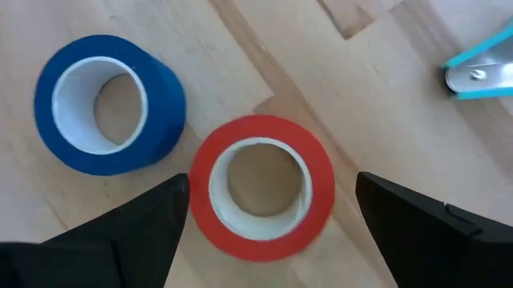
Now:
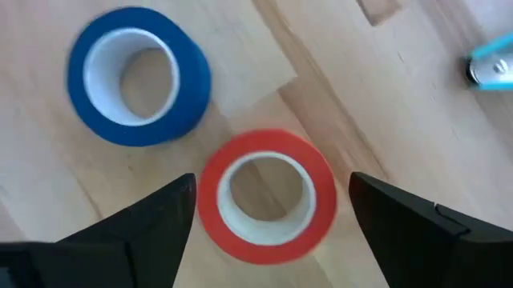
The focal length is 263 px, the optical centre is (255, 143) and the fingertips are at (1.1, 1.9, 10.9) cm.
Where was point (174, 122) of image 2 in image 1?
[145, 149]
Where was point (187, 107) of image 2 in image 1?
[160, 130]
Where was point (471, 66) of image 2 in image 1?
[447, 76]
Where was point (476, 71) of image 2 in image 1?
[452, 80]
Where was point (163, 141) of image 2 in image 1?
[138, 167]
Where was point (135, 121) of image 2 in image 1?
[107, 149]
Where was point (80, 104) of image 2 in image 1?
[49, 137]
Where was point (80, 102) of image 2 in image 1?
[49, 135]
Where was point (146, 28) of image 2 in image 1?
[109, 54]
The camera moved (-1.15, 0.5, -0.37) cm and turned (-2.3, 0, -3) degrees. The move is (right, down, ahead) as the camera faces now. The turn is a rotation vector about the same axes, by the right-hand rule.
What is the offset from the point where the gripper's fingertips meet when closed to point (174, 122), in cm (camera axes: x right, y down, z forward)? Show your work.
In image 1: (145, 149)
Lens distortion: small
Without the rotation = (145, 149) rotated by (2.3, 0, 3) degrees = (145, 133)
Parallax in x = 145 - 174 = -29 px
Pixels from centre = 145 - 255 = -110 px
Depth = (focal length * move right - pixels from centre * move ahead) / parallax = (263 * (-1.15) - (-110) * (-0.37)) / (-29) = (-302.45 - 40.7) / (-29) = -343.15 / (-29) = 11.8 cm
Right of the camera = (x - centre x) * depth / focal length = (174 - 255) * 11.8 / 263 = -3.6 cm
Down from the camera = (y - centre y) * depth / focal length = (122 - 143) * 11.8 / 263 = -0.9 cm
From the fingertips = (right, down, depth) - fingertips = (-3.6, -0.9, 11.8) - (1.1, 1.9, 10.9) = (-4.7, -2.8, 0.9) cm
Between the fingers? no
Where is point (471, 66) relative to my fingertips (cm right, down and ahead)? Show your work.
In image 1: (447, 76)
Lens distortion: small, but there's too little parallax to triangulate reliably
Estimated depth ~ 12.2 cm
Right of the camera ~ 10.2 cm
Down from the camera ~ -3.6 cm
From the fingertips = (right, down, depth) - fingertips = (10.2, -3.6, 12.2) - (1.1, 1.9, 10.9) = (9.1, -5.5, 1.3) cm
Between the fingers? no
